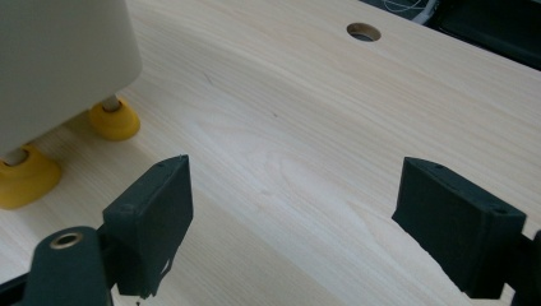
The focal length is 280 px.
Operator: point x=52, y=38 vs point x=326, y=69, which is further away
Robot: Looks like point x=326, y=69.
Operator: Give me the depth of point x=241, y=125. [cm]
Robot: Approximately 27.2 cm.
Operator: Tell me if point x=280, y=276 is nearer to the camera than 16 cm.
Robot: no
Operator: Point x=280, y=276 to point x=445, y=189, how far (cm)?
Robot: Just about 14.8 cm.
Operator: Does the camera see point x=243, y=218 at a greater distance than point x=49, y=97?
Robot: yes
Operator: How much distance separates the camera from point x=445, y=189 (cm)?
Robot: About 7.6 cm from the camera.
